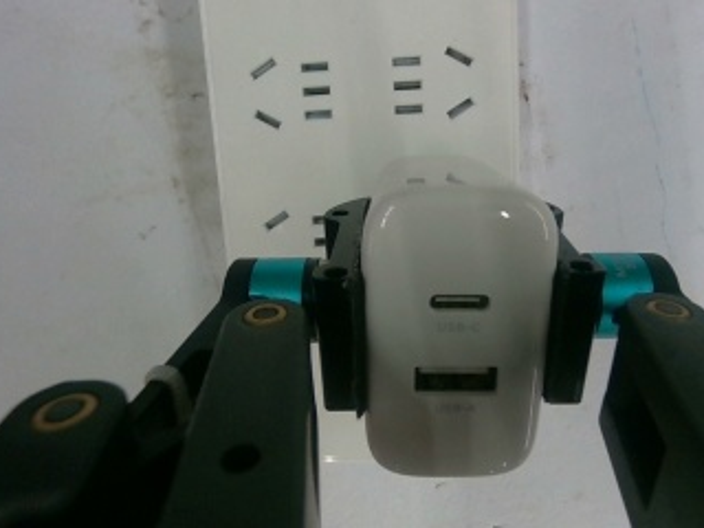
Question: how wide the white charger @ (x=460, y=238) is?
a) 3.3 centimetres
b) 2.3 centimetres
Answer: a

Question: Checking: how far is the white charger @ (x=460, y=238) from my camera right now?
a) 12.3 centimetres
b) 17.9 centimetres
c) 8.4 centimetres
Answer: c

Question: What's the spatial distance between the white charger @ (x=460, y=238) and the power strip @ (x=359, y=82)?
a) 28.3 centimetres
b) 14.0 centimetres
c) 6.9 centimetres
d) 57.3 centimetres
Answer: c

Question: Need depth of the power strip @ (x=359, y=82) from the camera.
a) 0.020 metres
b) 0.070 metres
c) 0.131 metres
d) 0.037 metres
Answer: c

